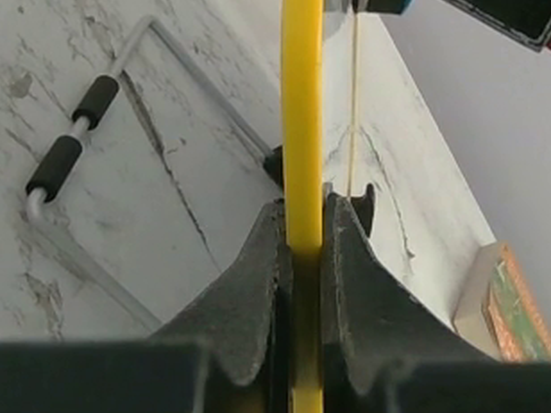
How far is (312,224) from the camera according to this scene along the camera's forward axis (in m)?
0.111

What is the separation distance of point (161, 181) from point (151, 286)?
0.167 feet

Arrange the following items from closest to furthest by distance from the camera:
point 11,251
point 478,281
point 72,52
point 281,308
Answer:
point 281,308, point 11,251, point 72,52, point 478,281

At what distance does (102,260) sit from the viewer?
25.6 cm

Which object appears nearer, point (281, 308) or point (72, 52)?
point (281, 308)

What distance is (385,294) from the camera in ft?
0.306

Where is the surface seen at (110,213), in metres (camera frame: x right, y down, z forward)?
(-0.062, 0.002, 0.268)

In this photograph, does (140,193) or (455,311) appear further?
(455,311)

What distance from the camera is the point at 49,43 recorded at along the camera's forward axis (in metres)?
0.275

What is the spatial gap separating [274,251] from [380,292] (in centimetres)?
2.4

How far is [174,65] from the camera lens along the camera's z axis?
34.8 centimetres

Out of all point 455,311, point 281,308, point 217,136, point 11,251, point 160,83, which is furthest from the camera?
point 455,311

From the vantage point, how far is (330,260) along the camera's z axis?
0.356ft

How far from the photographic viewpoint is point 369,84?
0.619 meters

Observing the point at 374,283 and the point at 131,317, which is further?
the point at 131,317

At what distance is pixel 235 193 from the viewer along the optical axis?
350 millimetres

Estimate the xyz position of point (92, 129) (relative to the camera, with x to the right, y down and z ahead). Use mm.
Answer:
(-71, -30, 277)

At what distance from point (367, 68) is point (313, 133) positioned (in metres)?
0.545

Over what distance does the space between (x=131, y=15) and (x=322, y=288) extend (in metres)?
0.266

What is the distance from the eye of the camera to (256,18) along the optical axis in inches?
18.11

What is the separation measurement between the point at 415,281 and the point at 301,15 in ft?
1.428

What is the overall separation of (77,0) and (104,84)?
0.043m

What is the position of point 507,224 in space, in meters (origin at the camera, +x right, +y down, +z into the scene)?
(0.279, 0.021, 0.835)
